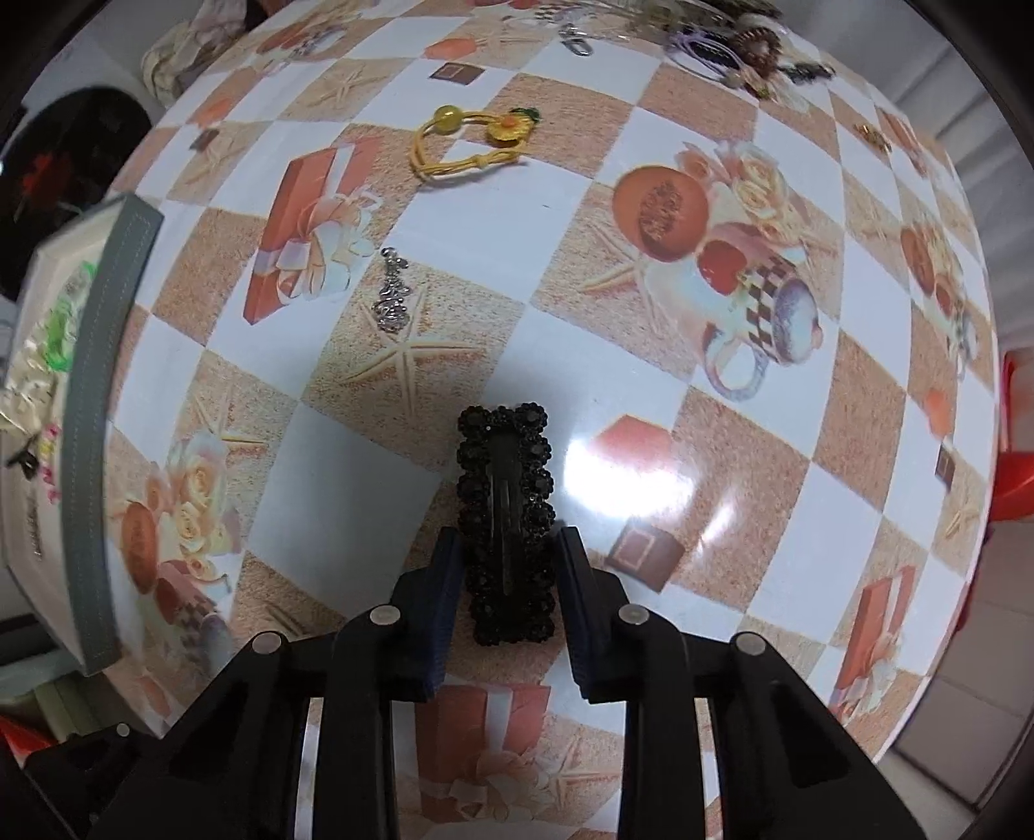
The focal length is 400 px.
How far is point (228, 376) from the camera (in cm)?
13.8
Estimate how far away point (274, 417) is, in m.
0.136
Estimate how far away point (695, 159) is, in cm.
13.5
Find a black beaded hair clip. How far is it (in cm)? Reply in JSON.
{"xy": [504, 488], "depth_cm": 11.7}
